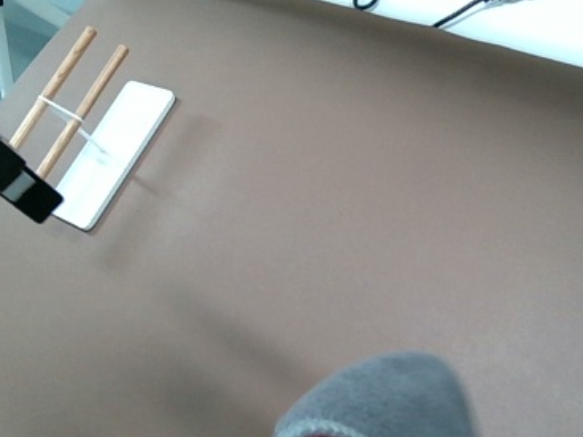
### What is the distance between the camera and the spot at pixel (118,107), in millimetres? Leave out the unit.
1010

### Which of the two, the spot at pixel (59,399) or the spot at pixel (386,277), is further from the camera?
spot at pixel (59,399)

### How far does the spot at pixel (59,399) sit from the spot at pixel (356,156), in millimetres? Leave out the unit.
489

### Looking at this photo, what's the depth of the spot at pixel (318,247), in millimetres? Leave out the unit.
732

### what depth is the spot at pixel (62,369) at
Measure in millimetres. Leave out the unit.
808

